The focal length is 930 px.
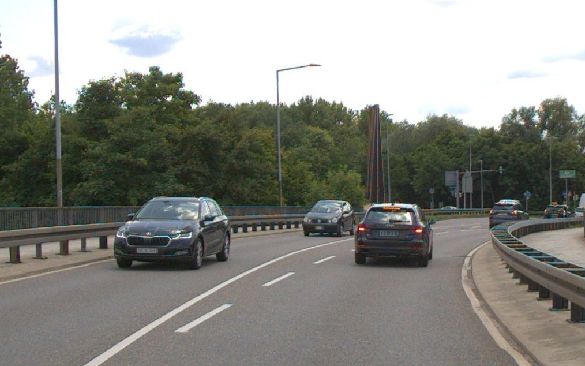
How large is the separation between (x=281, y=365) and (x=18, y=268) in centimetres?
1092

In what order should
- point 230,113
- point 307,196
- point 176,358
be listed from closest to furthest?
point 176,358 → point 230,113 → point 307,196

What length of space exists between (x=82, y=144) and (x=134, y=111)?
3.21 m

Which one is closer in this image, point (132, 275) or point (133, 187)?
point (132, 275)

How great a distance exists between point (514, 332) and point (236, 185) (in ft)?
137

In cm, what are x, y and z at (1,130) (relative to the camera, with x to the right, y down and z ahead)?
(-1933, -334, 6299)

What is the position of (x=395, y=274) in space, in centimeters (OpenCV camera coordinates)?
(226, 191, 2034)

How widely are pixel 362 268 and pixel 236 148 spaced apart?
109 feet

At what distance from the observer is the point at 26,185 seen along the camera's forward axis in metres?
58.3

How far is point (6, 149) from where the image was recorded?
61.2m

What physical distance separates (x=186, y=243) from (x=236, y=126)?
124ft

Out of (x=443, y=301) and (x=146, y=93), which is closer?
(x=443, y=301)

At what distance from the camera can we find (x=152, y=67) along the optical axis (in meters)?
56.0

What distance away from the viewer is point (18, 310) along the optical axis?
1260cm

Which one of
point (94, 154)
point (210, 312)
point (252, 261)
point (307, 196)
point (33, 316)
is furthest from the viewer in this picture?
point (307, 196)

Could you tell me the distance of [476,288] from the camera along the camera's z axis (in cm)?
1679

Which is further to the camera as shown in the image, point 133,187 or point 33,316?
point 133,187

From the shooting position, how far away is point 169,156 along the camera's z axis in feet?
168

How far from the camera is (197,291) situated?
15.4 m

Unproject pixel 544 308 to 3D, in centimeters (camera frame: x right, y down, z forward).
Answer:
(345, 164, 1260)

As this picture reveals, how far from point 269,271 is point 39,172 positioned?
4191cm

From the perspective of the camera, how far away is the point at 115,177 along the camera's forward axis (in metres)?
50.1

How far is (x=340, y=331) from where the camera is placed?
36.1 feet
